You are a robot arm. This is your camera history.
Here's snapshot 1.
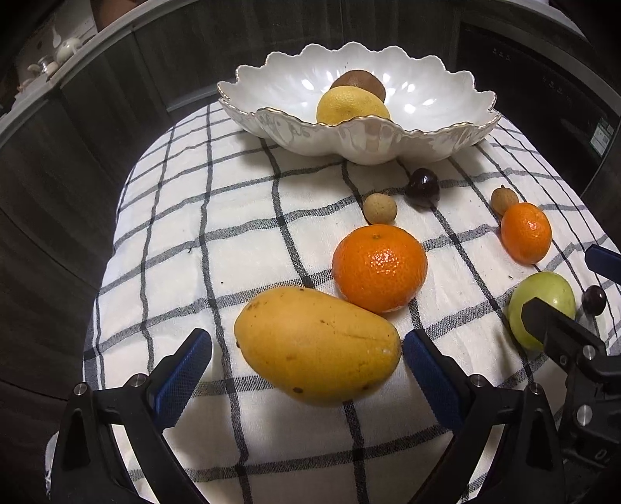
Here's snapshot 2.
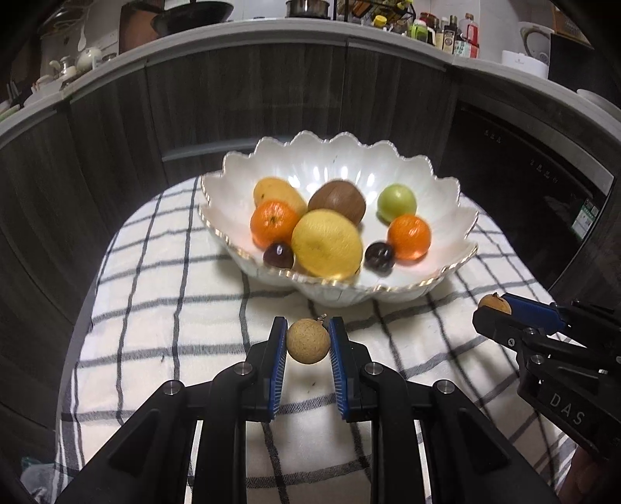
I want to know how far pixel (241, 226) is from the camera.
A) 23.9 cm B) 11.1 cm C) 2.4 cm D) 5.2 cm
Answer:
A) 23.9 cm
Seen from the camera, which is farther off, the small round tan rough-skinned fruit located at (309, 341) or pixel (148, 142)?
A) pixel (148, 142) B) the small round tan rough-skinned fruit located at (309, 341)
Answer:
A) pixel (148, 142)
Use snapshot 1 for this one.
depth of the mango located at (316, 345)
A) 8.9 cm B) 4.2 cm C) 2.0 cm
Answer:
A) 8.9 cm
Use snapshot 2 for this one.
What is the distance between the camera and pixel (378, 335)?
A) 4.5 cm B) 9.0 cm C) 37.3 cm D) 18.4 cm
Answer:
D) 18.4 cm
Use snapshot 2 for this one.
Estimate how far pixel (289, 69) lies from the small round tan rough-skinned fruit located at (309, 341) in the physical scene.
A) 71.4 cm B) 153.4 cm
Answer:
A) 71.4 cm
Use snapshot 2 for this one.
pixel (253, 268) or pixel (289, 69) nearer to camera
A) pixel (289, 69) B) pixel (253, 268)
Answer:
B) pixel (253, 268)
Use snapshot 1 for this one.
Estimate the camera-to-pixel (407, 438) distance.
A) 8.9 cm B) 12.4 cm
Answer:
A) 8.9 cm
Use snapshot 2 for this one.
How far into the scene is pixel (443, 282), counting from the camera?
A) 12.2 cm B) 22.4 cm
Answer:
B) 22.4 cm
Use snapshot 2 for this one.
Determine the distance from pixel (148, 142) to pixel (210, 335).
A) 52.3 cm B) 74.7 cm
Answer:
B) 74.7 cm
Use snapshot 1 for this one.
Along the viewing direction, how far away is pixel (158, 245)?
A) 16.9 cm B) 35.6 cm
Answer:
A) 16.9 cm
